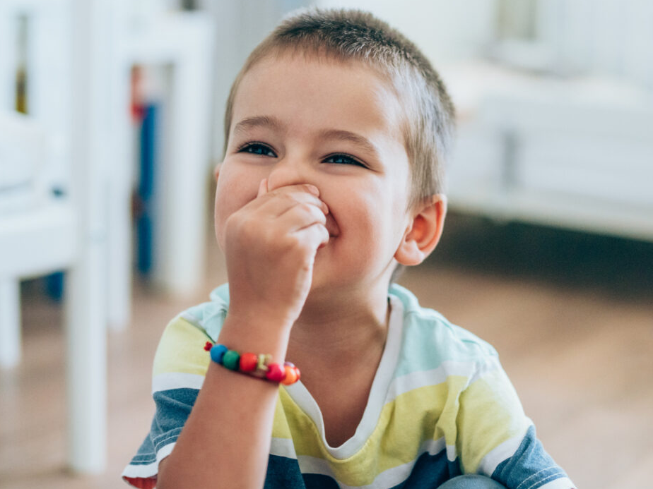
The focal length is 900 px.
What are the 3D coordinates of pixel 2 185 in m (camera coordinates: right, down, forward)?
(-0.36, -0.07, 1.00)

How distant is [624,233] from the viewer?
7.16ft

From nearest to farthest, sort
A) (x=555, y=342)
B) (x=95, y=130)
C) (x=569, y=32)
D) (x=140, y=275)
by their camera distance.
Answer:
(x=95, y=130) → (x=555, y=342) → (x=140, y=275) → (x=569, y=32)

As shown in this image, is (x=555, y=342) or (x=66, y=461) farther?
(x=555, y=342)

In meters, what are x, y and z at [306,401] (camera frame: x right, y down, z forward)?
(-0.01, 0.12, 0.66)

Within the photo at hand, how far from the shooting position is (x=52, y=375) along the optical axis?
1.48 metres

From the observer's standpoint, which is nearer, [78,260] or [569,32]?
[78,260]

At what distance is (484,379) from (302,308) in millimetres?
145

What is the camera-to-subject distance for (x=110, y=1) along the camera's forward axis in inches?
54.5

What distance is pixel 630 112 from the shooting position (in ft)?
6.31

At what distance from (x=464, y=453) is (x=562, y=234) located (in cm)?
187

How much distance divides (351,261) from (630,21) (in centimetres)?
238

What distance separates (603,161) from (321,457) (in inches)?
60.7

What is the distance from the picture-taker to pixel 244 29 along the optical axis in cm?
287

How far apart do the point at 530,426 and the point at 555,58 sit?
7.00 feet

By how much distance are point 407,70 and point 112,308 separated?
1.15 m

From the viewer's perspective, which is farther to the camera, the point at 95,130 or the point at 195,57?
the point at 195,57

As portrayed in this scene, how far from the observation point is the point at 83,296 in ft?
3.65

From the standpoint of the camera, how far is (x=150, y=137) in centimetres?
187

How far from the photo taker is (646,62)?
2696mm

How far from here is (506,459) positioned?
631 millimetres

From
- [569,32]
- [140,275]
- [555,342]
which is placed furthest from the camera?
[569,32]

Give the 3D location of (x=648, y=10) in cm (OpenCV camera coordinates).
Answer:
(97, -70, 268)
